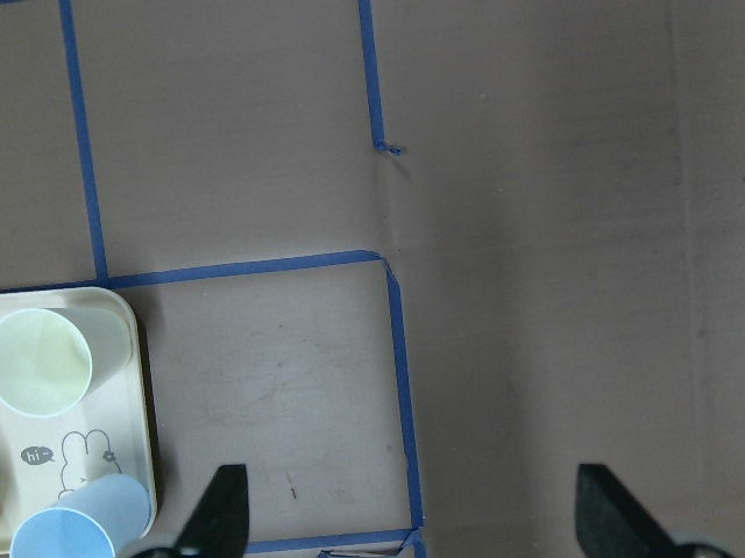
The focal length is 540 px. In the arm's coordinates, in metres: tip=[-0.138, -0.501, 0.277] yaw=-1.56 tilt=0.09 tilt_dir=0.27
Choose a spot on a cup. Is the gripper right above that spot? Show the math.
Cup: pixel (97, 520)
Spot straight below the gripper: (401, 341)
Error right in the picture: about -0.220 m
Error up in the picture: about -0.115 m
Picture right, in the arm's axes = (cos(yaw), sin(yaw)) = (cos(-1.56), sin(-1.56)) = (0.011, -1.000)
Picture up, in the arm's axes = (-sin(yaw), cos(yaw)) = (1.000, 0.011)
Move = error right * picture right + error up * picture up = -0.220 * (0.011, -1.000) + (-0.115) * (1.000, 0.011) = (-0.117, 0.219) m
Goal = tip + move = (-0.138, -0.501) + (-0.117, 0.219) = (-0.255, -0.282) m
Length of the move = sqrt((-0.117)^2 + 0.219^2) = 0.248 m
Lined up (within 0.02 m)? 0.248 >= 0.02, so no
